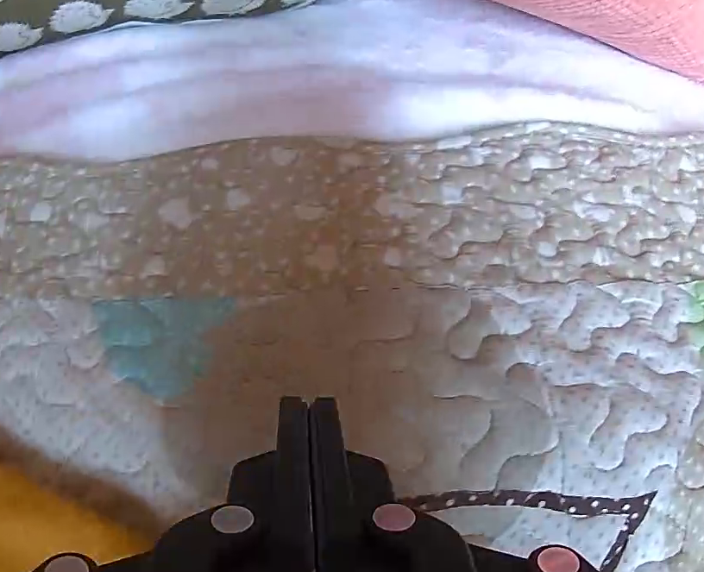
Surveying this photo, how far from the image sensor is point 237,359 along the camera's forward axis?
0.592 feet

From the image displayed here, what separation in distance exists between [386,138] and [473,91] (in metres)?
0.07

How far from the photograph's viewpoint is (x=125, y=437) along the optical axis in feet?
0.53

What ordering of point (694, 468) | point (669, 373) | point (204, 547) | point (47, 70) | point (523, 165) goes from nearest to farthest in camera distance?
point (204, 547) < point (694, 468) < point (669, 373) < point (523, 165) < point (47, 70)

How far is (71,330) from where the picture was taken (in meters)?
0.18

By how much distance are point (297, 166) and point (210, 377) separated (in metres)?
0.11

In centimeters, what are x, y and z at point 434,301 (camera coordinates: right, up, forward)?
(3.0, -0.6, 19.4)

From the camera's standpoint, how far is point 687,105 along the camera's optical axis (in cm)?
28.1

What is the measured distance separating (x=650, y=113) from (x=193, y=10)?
292 millimetres

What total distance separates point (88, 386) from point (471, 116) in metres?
0.22

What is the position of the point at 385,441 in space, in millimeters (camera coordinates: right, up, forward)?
(11, -50, 165)

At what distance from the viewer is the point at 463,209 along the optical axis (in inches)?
8.80

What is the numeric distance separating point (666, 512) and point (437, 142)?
0.19 m

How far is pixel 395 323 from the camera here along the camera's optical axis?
18.9cm

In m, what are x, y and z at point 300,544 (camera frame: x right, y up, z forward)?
(-0.007, -0.037, 0.070)

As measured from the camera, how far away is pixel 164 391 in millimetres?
172

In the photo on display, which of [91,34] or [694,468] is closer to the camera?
[694,468]

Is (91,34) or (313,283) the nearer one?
(313,283)

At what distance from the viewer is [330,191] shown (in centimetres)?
22.7

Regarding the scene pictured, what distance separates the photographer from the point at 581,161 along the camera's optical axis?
0.800 feet

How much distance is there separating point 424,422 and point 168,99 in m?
0.21

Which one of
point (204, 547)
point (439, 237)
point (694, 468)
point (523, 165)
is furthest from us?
point (523, 165)

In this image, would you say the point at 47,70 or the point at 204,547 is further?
the point at 47,70
